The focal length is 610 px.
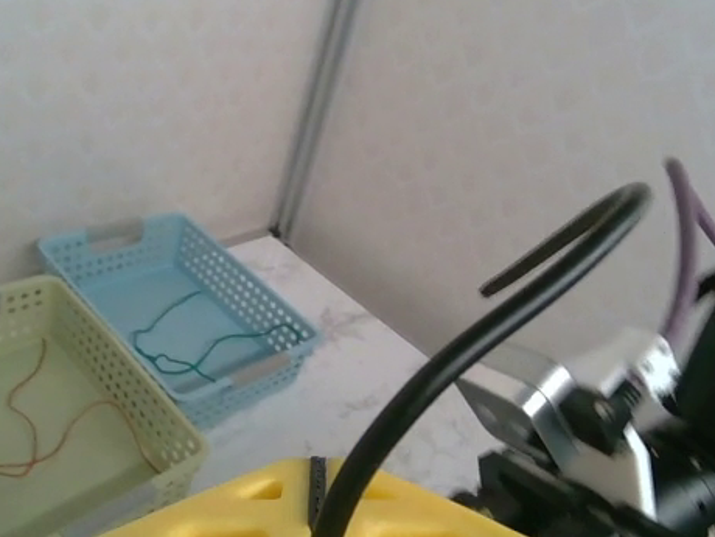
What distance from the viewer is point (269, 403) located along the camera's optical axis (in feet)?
2.311

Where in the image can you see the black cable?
(440,369)

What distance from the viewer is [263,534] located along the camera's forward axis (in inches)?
2.65

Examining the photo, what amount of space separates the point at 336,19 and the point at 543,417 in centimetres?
79.1

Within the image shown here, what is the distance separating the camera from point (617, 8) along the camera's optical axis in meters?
0.691

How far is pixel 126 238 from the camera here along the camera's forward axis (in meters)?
0.778

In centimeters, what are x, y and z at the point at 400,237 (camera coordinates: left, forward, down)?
(-6.4, 94.6, -4.7)

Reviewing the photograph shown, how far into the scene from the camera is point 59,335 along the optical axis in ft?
2.168

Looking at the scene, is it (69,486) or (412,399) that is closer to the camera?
(412,399)

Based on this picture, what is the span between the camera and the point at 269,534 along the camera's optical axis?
2.63 inches

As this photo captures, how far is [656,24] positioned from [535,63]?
5.23 inches

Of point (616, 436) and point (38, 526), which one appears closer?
point (616, 436)

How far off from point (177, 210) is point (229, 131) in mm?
136

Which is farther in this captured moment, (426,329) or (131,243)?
(426,329)

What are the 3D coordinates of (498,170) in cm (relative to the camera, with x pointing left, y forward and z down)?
(-18.4, 82.4, -12.8)

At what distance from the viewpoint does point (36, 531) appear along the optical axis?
489 millimetres

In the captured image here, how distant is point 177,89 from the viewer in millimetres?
748

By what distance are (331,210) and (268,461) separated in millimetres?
490
